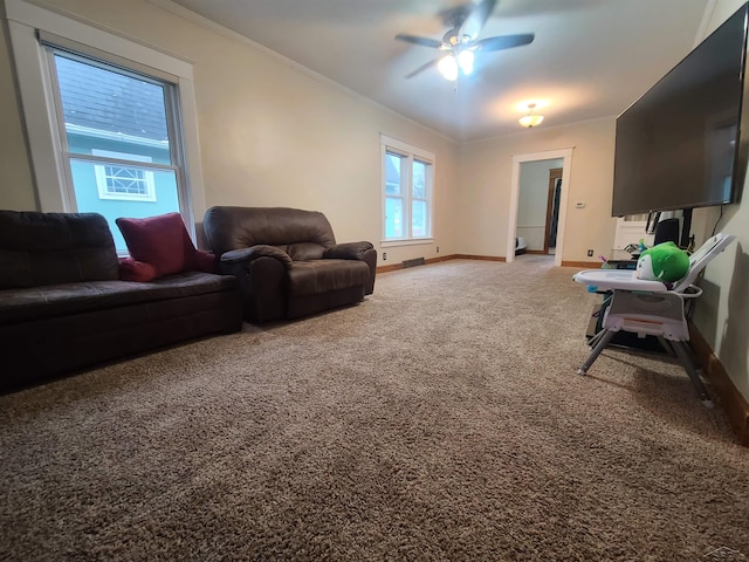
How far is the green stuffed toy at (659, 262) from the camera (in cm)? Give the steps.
Edges: (636, 264), (689, 264)
Real size ≈ 23.5 cm
Size in pixels = 689 − 636 = 53 px
Focal length ≈ 300 px
Depth = focal length × real size ÷ size in pixels = 300 × 23.5 ÷ 53 = 133.0 cm
